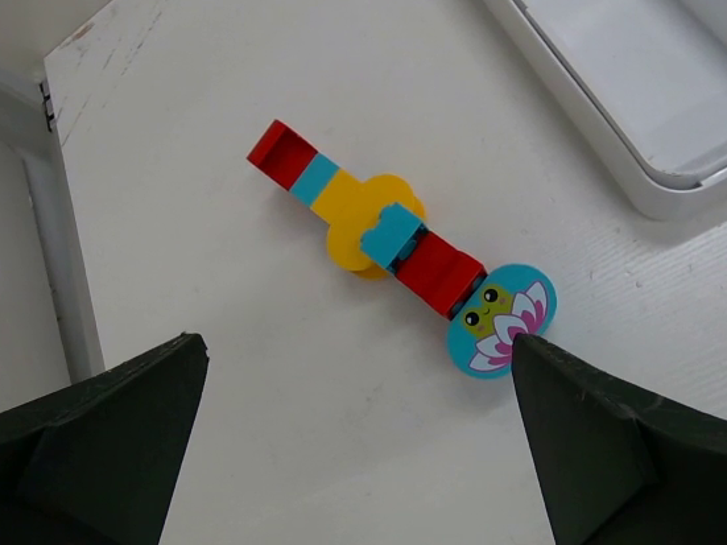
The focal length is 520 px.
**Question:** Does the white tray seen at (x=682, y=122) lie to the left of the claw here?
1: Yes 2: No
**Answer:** 2

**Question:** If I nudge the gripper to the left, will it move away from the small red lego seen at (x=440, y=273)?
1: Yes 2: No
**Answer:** 1

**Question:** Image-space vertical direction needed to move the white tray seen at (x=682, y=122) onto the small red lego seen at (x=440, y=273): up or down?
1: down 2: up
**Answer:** 1

